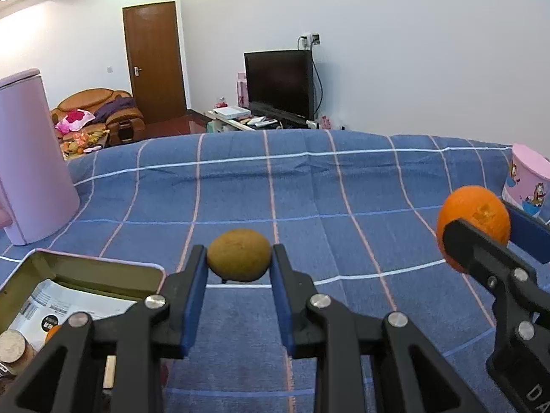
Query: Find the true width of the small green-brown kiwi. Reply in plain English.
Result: Approximately 2.8 cm.
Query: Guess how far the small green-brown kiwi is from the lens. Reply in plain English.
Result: About 10.7 cm.
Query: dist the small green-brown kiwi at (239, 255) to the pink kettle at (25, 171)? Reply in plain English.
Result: Looks like 29.9 cm.
